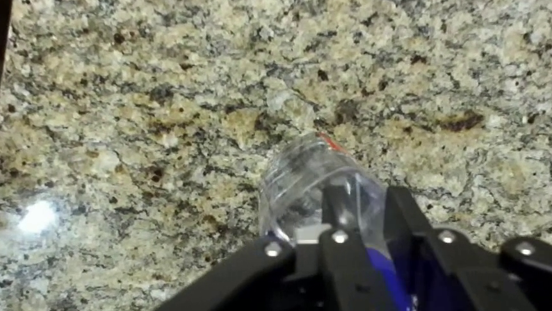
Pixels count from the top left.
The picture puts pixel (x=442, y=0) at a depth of 0.310 m.
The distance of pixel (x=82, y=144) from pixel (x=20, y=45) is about 0.072 m.
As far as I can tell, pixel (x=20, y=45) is 0.306 m from the camera.
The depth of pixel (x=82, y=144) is 0.318 m.
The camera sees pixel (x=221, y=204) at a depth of 0.329 m.
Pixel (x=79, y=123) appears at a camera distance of 0.316 m.
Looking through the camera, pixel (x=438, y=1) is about 0.310 m away.
